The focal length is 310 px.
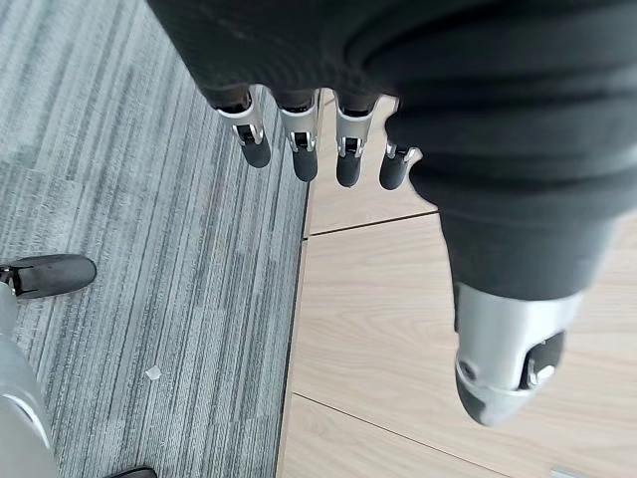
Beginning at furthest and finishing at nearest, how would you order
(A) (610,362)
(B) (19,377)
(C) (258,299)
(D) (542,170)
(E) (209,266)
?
(C) (258,299)
(E) (209,266)
(A) (610,362)
(B) (19,377)
(D) (542,170)

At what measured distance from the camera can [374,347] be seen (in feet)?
2.147

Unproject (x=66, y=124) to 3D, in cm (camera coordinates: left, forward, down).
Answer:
(45.7, 55.5, -23.2)

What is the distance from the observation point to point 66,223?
54.8 centimetres

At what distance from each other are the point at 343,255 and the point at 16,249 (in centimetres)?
60.2

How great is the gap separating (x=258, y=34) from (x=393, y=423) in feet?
2.151

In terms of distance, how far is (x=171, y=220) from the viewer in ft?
2.200

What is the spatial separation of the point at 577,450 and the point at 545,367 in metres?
0.484

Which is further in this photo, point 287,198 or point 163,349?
point 287,198

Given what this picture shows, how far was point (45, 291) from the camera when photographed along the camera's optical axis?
502 millimetres

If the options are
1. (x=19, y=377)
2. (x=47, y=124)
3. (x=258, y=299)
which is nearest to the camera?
(x=19, y=377)

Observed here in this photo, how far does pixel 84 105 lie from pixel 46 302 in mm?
358

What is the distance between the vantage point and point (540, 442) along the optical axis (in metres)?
0.436

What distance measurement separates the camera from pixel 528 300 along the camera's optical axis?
7.0 centimetres

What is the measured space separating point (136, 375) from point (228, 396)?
215 mm

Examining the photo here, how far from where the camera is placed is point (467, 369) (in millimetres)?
87

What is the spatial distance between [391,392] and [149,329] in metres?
0.495

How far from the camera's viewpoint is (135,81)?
25.11 inches

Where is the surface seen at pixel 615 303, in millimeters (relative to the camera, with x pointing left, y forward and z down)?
(-382, 411, 62)

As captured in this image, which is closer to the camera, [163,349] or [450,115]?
[450,115]

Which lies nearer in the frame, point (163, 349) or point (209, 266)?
point (163, 349)

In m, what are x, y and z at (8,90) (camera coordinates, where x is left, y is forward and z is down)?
(0.514, 0.503, -0.270)

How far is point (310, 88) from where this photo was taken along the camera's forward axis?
0.279ft
